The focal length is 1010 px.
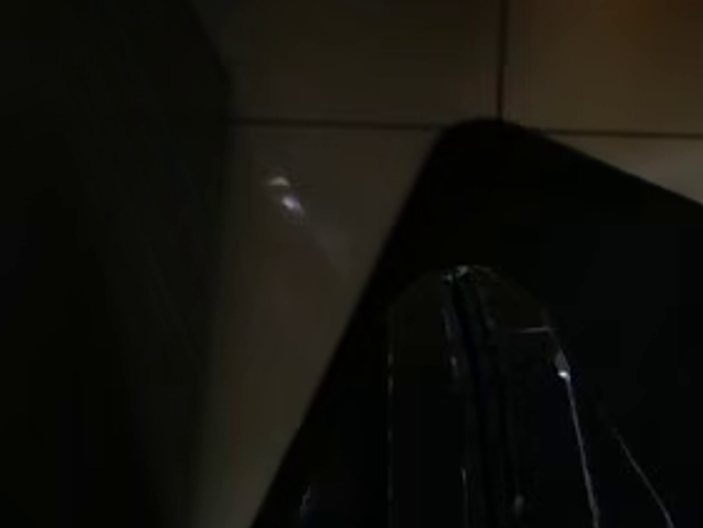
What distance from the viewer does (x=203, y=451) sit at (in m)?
0.66

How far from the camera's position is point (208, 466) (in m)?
0.65

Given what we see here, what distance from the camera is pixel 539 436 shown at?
0.247 ft

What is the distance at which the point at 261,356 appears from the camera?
26.49 inches

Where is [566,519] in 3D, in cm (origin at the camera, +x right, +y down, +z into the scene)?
(1.5, 1.8, 7.1)

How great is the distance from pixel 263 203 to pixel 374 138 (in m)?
0.09

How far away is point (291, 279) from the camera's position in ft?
2.26

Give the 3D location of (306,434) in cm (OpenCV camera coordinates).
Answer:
(-2.8, 10.9, 65.5)

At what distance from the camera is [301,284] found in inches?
27.03

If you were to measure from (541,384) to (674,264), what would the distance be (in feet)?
2.03

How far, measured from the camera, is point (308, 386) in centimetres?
66.5

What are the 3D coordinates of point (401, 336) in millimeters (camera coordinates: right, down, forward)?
(5, 6, 90)

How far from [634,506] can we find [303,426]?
1.954 feet

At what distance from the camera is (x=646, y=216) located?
67.2cm

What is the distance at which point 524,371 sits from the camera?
78 mm
